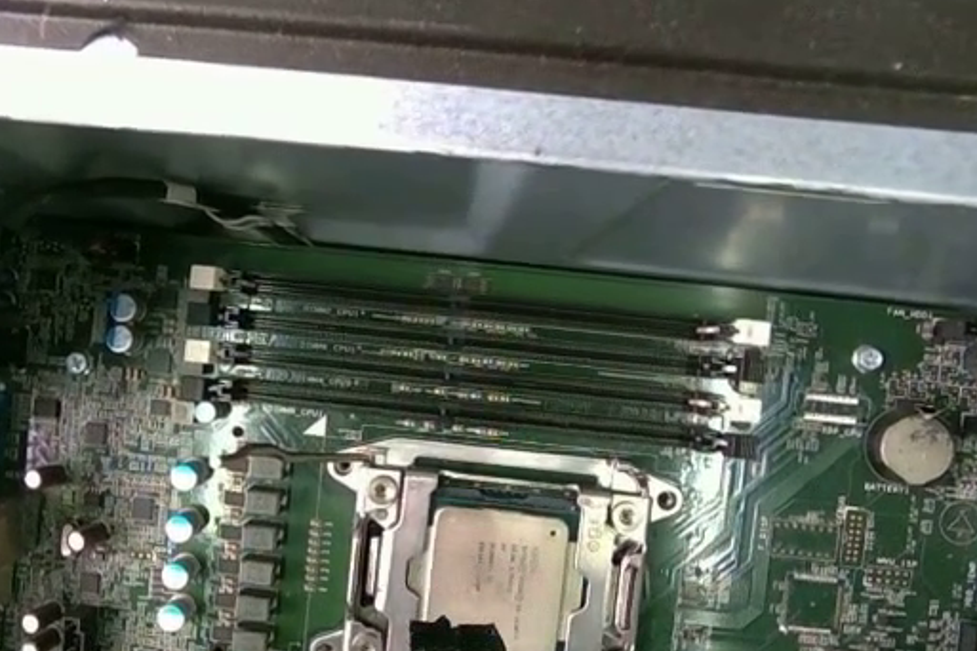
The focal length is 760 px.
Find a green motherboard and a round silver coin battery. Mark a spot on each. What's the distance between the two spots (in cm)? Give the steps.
Green motherboard: pixel (789, 530), depth ≈ 21.6 cm
Round silver coin battery: pixel (907, 444), depth ≈ 20.8 cm
Difference across the image ≈ 3.9 cm
Depth difference = 21.6 − 20.8 = 0.8 cm
Straight-line distance = √(difference across the image² + depth difference²) = √(3.9² + 0.8²) = 4.0 cm
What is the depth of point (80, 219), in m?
0.220
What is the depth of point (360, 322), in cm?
21.9
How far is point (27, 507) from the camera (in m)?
0.221
